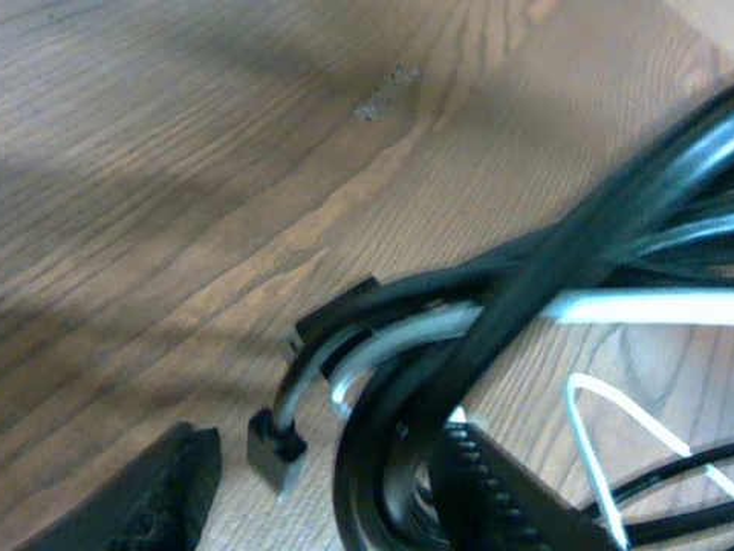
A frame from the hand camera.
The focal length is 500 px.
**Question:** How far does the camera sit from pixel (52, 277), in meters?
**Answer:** 0.203 meters

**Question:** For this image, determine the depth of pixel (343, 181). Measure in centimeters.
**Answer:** 29.8 centimeters

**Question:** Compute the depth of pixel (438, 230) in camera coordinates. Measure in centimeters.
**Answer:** 31.3 centimeters

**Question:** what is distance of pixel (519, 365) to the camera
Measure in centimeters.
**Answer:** 29.4 centimeters

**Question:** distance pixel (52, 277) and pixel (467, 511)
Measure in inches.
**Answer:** 7.9 inches

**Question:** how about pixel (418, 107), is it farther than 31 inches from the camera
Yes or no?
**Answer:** No

